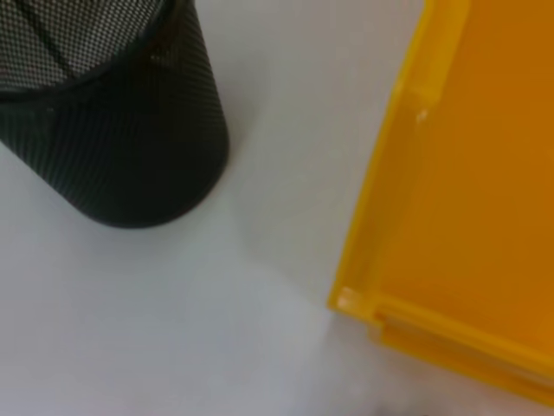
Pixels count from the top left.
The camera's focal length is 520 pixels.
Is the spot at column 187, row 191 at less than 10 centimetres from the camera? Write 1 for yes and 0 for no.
0
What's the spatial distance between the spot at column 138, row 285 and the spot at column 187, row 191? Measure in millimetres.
roughly 46 millimetres
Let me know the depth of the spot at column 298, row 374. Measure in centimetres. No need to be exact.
roughly 21 centimetres
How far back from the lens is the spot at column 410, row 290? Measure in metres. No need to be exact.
roughly 0.21 metres
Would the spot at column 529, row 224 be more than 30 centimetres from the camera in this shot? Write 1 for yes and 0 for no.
0
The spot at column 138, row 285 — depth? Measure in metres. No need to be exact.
roughly 0.22 metres
